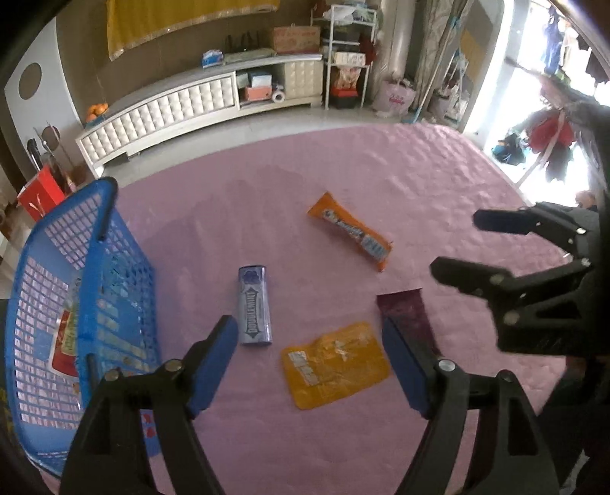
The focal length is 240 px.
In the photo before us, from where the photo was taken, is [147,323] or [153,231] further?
[153,231]

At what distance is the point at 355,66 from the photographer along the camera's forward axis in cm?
116.5

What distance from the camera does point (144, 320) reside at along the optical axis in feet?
0.578

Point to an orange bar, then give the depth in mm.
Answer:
(351,230), 249 mm

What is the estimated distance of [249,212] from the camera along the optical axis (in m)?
0.288

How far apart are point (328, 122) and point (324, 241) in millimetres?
1362

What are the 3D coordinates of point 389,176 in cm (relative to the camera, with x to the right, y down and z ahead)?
(12.5, -12.3, 33.7)

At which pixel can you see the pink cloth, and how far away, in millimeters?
(381, 163), 357 millimeters

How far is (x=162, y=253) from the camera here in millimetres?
251

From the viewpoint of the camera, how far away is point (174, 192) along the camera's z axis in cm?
31.1

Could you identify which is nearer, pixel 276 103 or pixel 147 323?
pixel 147 323

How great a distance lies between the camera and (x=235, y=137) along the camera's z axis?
1.211m

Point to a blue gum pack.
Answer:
(254, 305)

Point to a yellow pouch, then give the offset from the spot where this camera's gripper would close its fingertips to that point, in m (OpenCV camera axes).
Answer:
(334, 364), offset (0.023, 0.063, 0.062)

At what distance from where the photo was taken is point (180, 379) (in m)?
0.063

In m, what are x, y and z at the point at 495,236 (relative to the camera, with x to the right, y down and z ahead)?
(0.294, -0.030, 0.282)

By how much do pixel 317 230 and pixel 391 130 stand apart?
0.331 m

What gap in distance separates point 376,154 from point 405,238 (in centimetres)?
18.6

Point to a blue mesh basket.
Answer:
(111, 243)

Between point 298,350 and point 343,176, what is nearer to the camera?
point 298,350

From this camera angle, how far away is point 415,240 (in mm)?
272

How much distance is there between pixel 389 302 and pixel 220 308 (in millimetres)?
171

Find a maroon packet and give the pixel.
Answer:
(406, 318)
